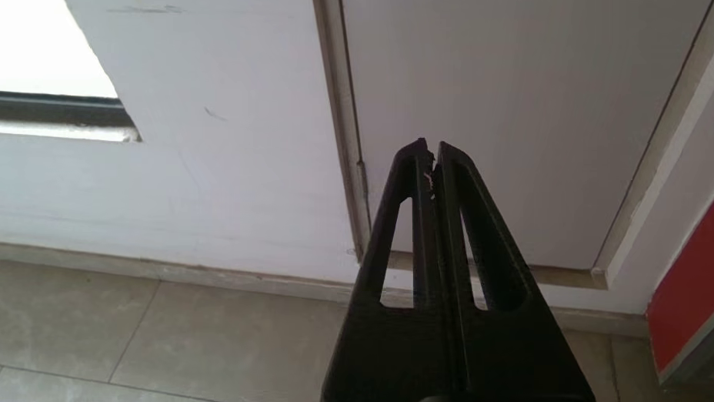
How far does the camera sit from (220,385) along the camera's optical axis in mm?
1199

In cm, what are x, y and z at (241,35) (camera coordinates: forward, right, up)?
(76.8, -17.7, 25.3)

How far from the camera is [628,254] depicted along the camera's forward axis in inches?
37.84

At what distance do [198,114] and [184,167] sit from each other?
16.2 cm

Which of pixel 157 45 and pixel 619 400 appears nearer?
pixel 157 45

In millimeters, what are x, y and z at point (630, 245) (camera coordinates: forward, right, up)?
(947, 532, -86)

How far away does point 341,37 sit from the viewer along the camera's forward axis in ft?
2.541

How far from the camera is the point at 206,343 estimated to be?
1.266m

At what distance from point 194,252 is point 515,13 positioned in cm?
94.0

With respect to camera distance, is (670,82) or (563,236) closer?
(670,82)

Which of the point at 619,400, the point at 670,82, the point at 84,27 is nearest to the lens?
the point at 670,82

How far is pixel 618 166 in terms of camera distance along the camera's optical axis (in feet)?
2.792

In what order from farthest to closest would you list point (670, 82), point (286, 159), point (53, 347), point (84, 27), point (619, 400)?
point (53, 347), point (619, 400), point (286, 159), point (84, 27), point (670, 82)

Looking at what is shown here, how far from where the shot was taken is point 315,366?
47.53 inches

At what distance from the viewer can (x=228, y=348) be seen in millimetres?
1253

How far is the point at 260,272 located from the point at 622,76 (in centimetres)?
92.7

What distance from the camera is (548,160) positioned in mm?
876

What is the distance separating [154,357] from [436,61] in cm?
98.3

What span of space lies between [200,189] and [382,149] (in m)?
0.405

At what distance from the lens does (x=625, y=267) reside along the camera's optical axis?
0.994 meters

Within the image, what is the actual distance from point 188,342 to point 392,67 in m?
0.873

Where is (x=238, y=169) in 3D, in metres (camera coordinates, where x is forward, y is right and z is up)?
(1.004, -0.233, 0.063)

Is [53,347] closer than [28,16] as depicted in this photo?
No
